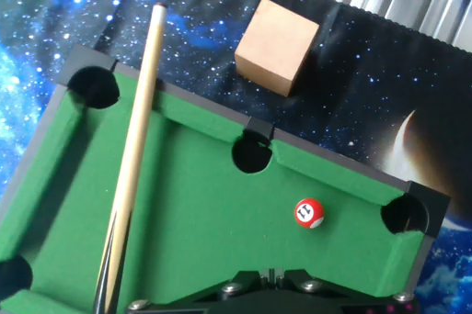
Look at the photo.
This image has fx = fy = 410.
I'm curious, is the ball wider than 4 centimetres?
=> no
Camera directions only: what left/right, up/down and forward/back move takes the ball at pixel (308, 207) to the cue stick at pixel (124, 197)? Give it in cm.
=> left: 14.5 centimetres, up: 1.0 centimetres, back: 1.2 centimetres
